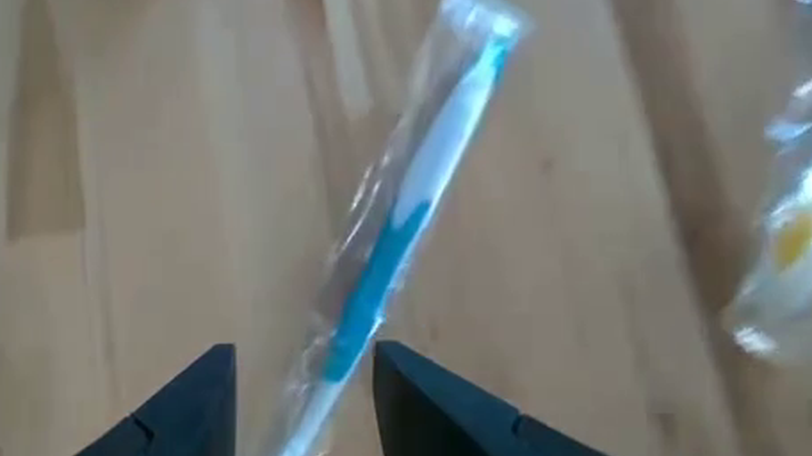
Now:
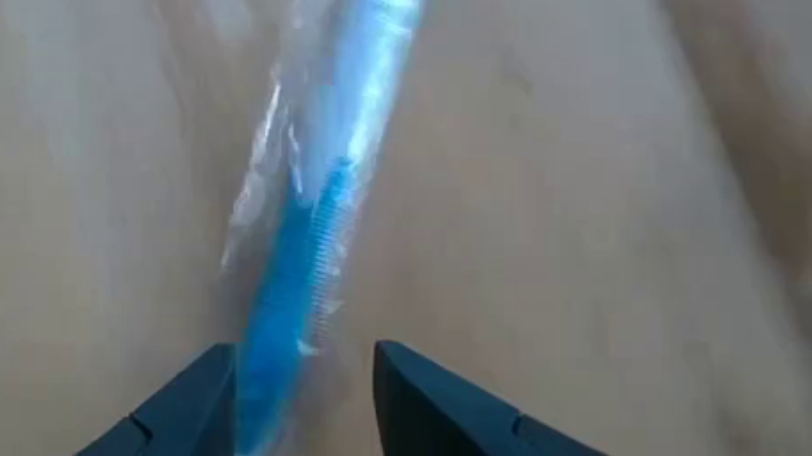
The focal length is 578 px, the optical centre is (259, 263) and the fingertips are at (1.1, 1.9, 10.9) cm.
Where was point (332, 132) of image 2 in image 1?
[416, 184]
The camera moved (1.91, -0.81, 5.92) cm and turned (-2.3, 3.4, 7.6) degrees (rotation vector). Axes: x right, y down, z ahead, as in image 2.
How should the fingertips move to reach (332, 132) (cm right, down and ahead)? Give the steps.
In image 1: (416, 184)
Lens distortion: small
Without the rotation = (416, 184) rotated by (2.3, -3.4, -7.6) degrees = (368, 144)
Parallax in x = 368 − 332 = 36 px
Pixels from centre = 368 − 259 = 109 px
Depth = (focal length × move right − pixels from centre × move ahead) / parallax = (578 × 1.91 − 109 × 5.92) / 36 = (1103.98 − 645.28) / 36 = 458.7 / 36 = 12.7 cm
Right of the camera = (x − centre x) × depth / focal length = (332 − 259) × 12.7 / 578 = 1.6 cm
Down from the camera = (y − centre y) × depth / focal length = (132 − 263) × 12.7 / 578 = -2.9 cm
From the fingertips = (right, down, depth) − fingertips = (1.6, -2.9, 12.7) − (1.1, 1.9, 10.9) = (0.5, -4.8, 1.8) cm
Would closing now pinch that exact spot? no
